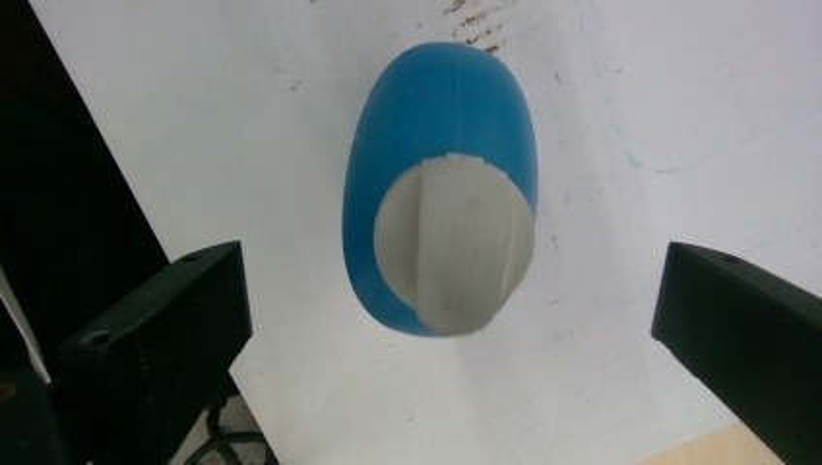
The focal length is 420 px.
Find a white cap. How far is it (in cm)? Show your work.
Pixel: (454, 217)
Edges: (396, 180), (510, 294)
Span in the image = sqrt((510 - 396)**2 + (294 - 180)**2) = 161 px
Actual span ~ 3.1 cm
Depth = focal length * actual span / span in the image = 420 * 3.1 / 161 = 8.1 cm
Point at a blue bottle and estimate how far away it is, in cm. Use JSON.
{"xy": [441, 181], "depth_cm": 7.8}
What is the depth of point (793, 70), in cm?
26.7
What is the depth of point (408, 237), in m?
0.078
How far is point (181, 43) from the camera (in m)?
0.251
